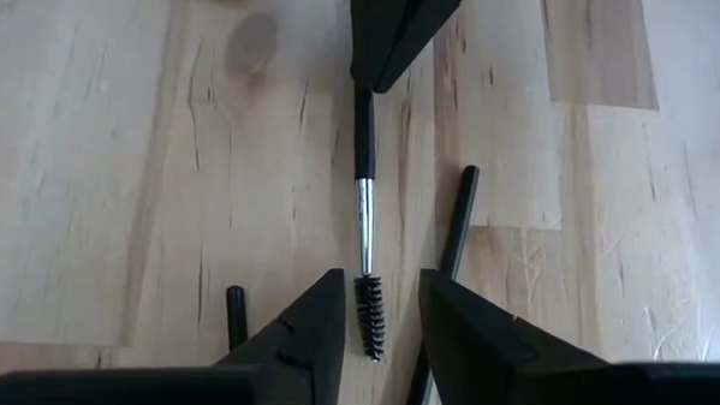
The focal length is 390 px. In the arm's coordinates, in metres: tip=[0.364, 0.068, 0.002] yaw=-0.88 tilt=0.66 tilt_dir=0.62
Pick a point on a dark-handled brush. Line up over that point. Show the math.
Dark-handled brush: pixel (366, 283)
Where the gripper would land: (383, 286)
Gap right in the picture ≈ -0.004 m
Gap up in the picture ≈ 0.001 m
Picture right, in the arm's axes = (cos(yaw), sin(yaw)) = (cos(-0.88), sin(-0.88)) = (0.637, -0.771)
Picture up, in the arm's axes = (-sin(yaw), cos(yaw)) = (0.771, 0.637)
Move = gap right · picture right + gap up · picture up = -0.004 · (0.637, -0.771) + 0.001 · (0.771, 0.637) = (-0.002, 0.004) m
Target = tip + move = (0.364, 0.068) + (-0.002, 0.004) = (0.362, 0.072) m
Distance to move = √((-0.002)² + 0.004²) = 0.004 m
Lined up before the move (within 0.02 m)? 0.004 < 0.02, so yes
